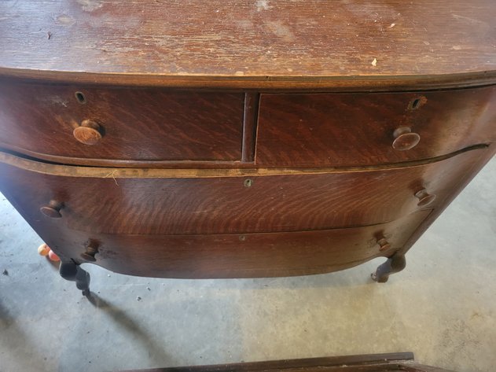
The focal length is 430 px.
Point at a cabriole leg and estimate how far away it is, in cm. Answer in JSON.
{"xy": [75, 276], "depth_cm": 137.1}
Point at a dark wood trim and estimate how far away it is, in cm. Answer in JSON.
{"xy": [250, 126], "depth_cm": 82.2}
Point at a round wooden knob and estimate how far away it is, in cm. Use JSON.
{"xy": [88, 132], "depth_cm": 80.2}
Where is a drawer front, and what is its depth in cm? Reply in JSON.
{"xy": [236, 251], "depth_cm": 119.7}
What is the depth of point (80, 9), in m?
0.832
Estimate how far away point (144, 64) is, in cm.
74.5
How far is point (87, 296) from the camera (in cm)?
154.6
